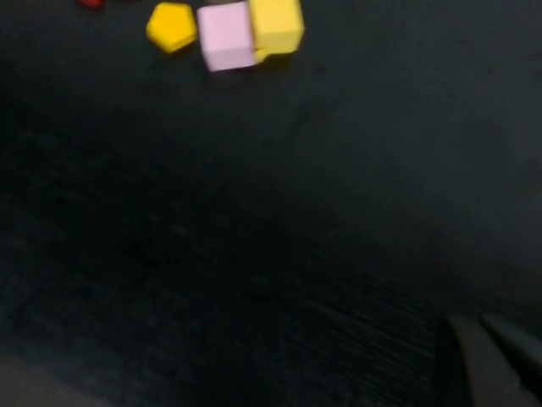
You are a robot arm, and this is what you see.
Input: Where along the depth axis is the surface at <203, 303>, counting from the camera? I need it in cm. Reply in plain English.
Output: 39.4cm, roughly.
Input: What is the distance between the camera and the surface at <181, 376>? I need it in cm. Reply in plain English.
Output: Roughly 38.3cm from the viewpoint.
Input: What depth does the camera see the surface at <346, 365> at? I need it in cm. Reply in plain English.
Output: 40.1cm or so.
